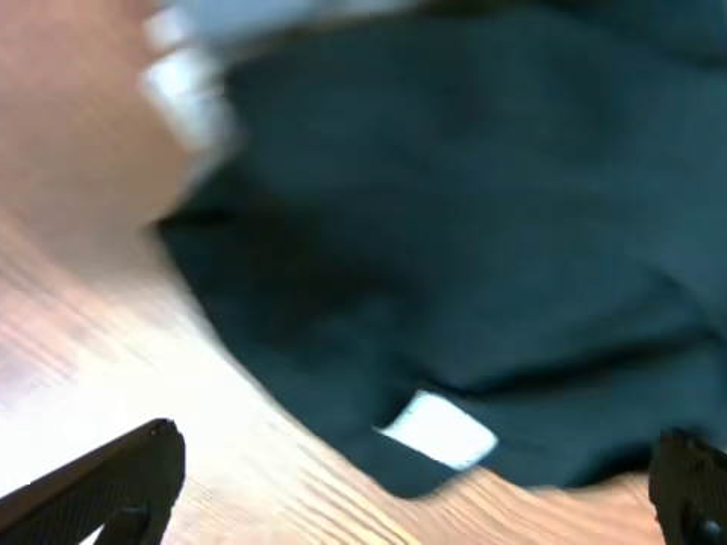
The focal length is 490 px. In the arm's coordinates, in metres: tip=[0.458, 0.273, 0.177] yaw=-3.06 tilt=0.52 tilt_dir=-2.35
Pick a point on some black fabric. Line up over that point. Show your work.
Black fabric: at (511, 226)
Going straight down, the gripper lands at: (323, 343)
Offset right in the image ≈ 0.046 m
Offset up in the image ≈ 0.041 m
Image right, in the arm's axes = (cos(yaw), sin(yaw)) = (cos(-3.06), sin(-3.06)) = (-0.997, -0.082)
Image up, in the arm's axes = (-sin(yaw), cos(yaw)) = (0.082, -0.997)
Move = offset right × image right + offset up × image up = 0.046 × (-0.997, -0.082) + 0.041 × (0.082, -0.997) = (-0.042, -0.045) m
Goal = tip + move = (0.458, 0.273) + (-0.042, -0.045) = (0.416, 0.228) m
Length of the move = √((-0.042)² + (-0.045)²) = 0.062 m
Lined up already (within 0.02 m)? 0.062 ≥ 0.02, so no
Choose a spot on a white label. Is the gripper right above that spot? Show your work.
White label: at (433, 429)
Going straight down, the gripper lands at: (323, 343)
Offset right in the image ≈ 0.037 m
Offset up in the image ≈ -0.033 m
Image right, in the arm's axes = (cos(yaw), sin(yaw)) = (cos(-3.06), sin(-3.06)) = (-0.997, -0.082)
Image up, in the arm's axes = (-sin(yaw), cos(yaw)) = (0.082, -0.997)
Move = offset right × image right + offset up × image up = 0.037 × (-0.997, -0.082) + (-0.033) × (0.082, -0.997) = (-0.040, 0.030) m
Goal = tip + move = (0.458, 0.273) + (-0.040, 0.030) = (0.418, 0.303) m
Length of the move = √((-0.040)² + 0.030²) = 0.050 m
Lined up (within 0.02 m)? 0.050 ≥ 0.02, so no
